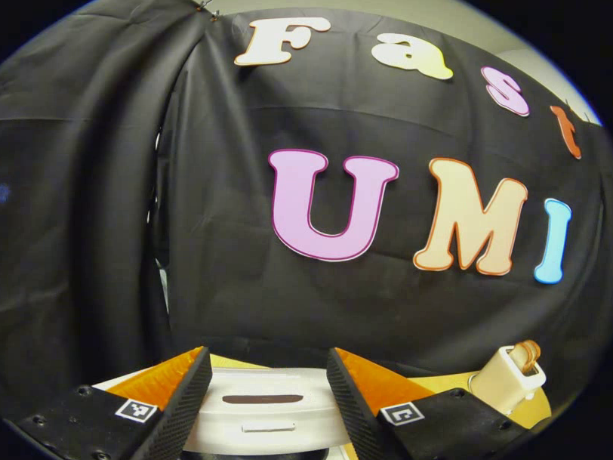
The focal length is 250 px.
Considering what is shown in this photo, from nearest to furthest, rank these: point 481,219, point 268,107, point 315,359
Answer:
point 481,219, point 268,107, point 315,359

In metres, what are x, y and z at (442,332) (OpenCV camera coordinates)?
(0.385, 0.301, 0.530)

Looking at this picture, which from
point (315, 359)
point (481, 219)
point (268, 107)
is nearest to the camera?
point (481, 219)

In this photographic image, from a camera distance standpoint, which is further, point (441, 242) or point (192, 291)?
point (192, 291)

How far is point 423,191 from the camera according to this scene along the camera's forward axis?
48.6 centimetres

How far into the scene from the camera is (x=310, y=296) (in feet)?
1.895

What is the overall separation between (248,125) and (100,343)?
28.24 inches

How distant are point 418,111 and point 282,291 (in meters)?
0.603

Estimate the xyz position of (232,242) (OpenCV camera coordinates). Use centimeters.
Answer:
(-17.5, 3.1, 55.5)

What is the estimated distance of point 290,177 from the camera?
0.542 meters

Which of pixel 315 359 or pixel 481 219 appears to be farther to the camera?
pixel 315 359

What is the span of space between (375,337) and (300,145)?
1.886 feet

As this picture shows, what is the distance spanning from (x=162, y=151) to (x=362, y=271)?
591 mm

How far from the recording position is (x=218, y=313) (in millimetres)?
576

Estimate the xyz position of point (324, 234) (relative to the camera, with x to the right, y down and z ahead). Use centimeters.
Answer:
(4.2, 1.1, 54.7)

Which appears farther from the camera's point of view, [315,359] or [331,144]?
[315,359]

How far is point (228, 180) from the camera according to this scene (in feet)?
1.784

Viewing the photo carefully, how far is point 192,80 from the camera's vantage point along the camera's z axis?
0.487m

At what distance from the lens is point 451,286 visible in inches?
19.87

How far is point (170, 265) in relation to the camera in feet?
1.780

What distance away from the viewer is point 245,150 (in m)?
0.544

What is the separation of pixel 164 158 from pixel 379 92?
0.552 m

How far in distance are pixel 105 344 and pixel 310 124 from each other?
2.573 feet
